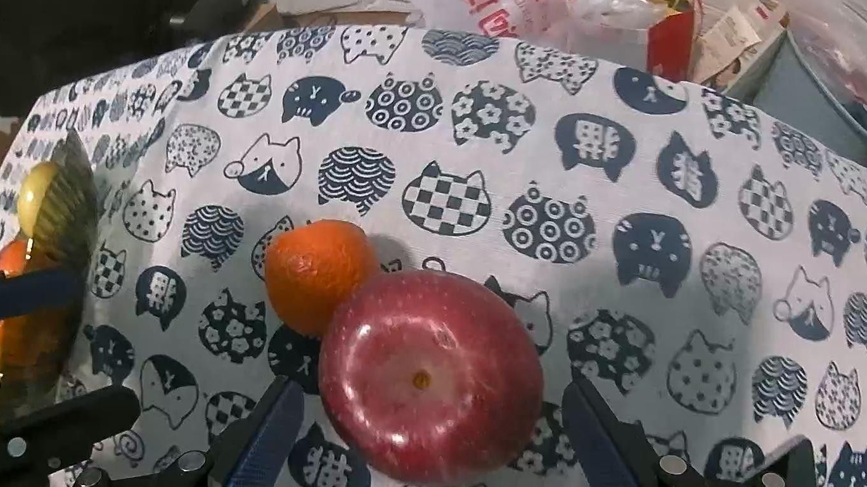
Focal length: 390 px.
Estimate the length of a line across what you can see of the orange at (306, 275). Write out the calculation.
Real size ~ 4.5 cm
Endpoints: (275, 312), (352, 223)
Size in the image = sqrt((352 - 275)**2 + (312 - 223)**2) = 118 px
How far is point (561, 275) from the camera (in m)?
0.161
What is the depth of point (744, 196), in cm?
14.2
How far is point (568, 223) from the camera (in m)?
0.164
